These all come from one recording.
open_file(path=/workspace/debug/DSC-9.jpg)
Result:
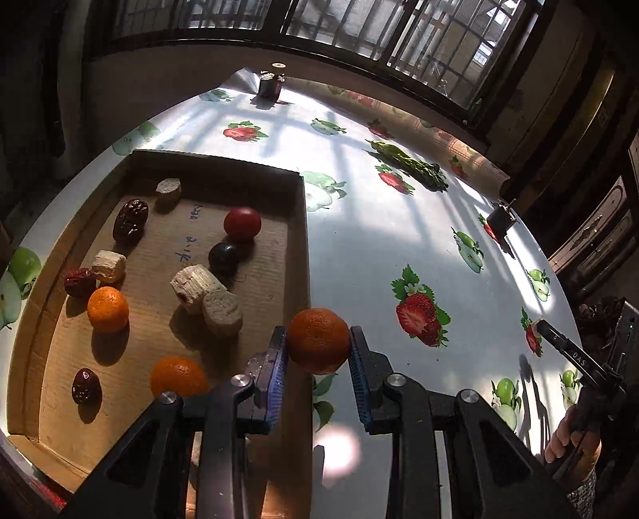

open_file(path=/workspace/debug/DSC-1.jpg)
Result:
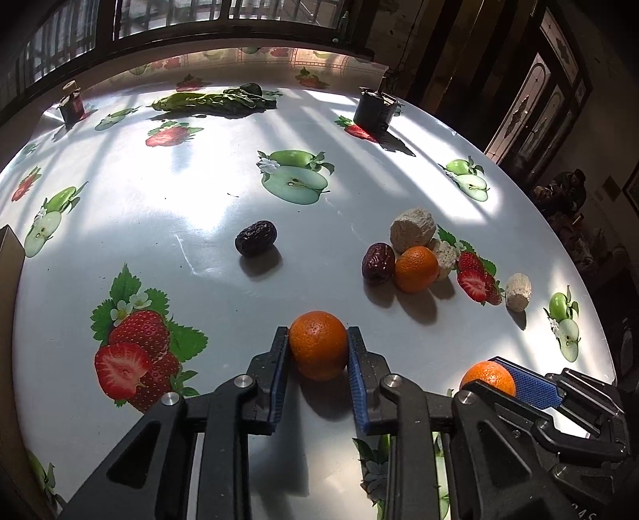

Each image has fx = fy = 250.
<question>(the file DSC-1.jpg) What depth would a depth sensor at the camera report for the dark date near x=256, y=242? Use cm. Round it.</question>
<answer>14 cm</answer>
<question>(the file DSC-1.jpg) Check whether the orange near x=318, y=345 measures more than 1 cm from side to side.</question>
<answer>Yes</answer>
